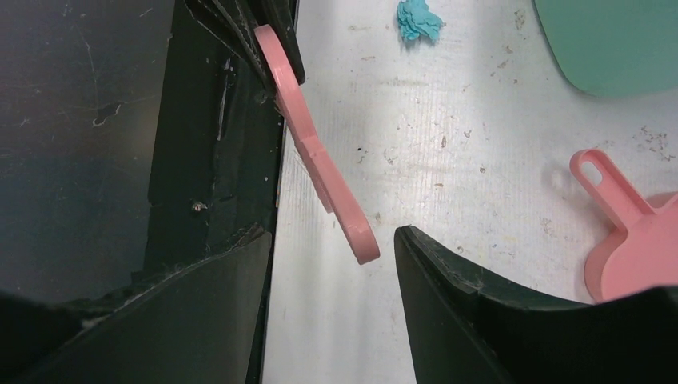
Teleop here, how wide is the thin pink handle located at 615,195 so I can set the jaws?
It's about 0.029 meters across.
